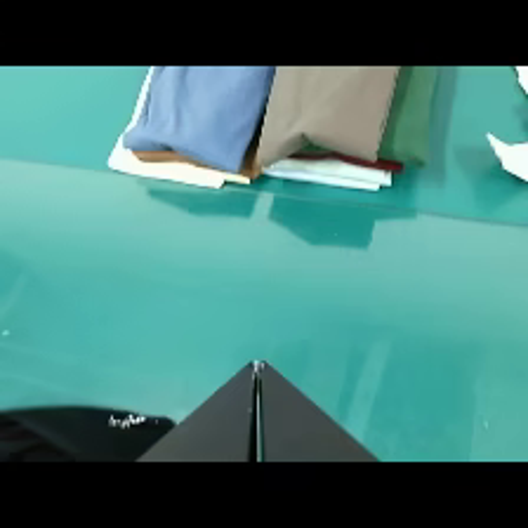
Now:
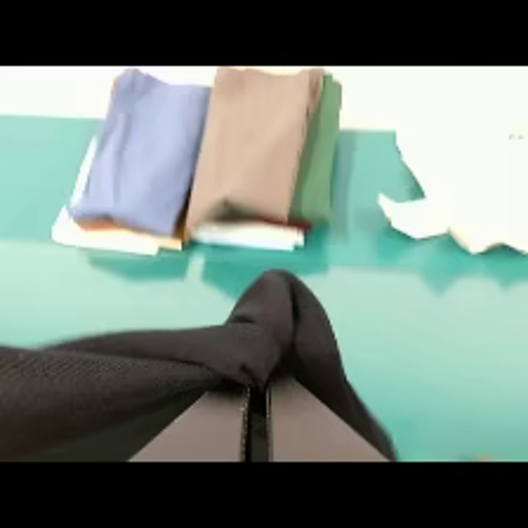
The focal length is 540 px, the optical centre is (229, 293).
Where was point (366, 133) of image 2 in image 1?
out of view
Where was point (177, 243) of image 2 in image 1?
[245, 178]
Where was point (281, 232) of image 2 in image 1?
[365, 172]
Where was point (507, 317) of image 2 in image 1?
out of view
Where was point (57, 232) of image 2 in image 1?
[113, 161]
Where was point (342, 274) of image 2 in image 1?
[435, 224]
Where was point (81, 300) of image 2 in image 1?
[138, 240]
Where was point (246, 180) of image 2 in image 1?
[330, 110]
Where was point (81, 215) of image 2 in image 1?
[138, 144]
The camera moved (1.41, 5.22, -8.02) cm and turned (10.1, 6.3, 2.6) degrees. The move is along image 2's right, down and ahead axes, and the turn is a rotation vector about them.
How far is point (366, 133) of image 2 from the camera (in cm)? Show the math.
Same point in image 1: out of view, so can't triangulate
Depth by eye ≈ 93.2 cm
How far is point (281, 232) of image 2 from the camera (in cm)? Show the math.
Same point in image 1: (365, 172)
Lens distortion: small
Corrected for the turn = (365, 172) rotated by (-10.1, -6.3, -2.6) degrees = (298, 266)
Parallax in y = 266 - 232 = 34 px
Pixels from centre = 266 - 293 = -27 px
Depth = (focal length · move down - pixels from centre · move ahead) / parallax = (540 · 5.22 - (-27) · (-8.02)) / 34 = (2818.8 - 216.54) / 34 = 2602.26 / 34 = 76.5 cm
